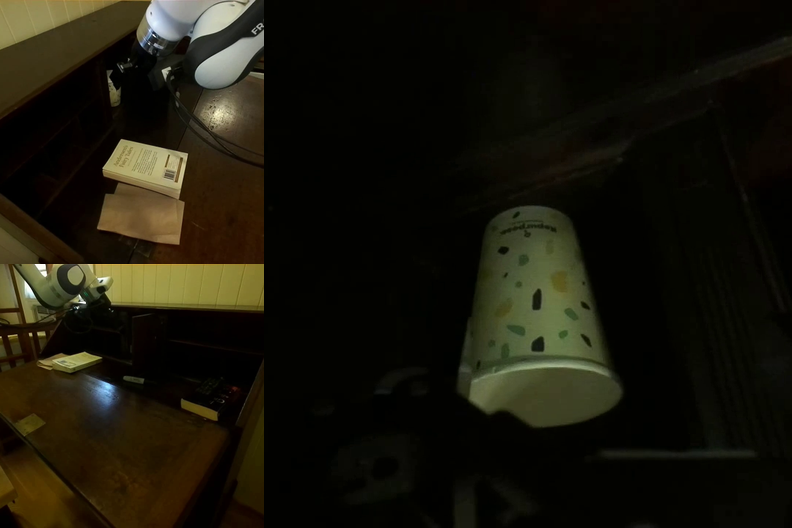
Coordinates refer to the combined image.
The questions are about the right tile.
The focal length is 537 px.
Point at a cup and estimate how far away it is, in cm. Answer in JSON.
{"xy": [532, 293], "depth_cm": 28.5}
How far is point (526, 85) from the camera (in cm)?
27.2
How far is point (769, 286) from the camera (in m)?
0.223
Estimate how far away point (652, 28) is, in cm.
24.8
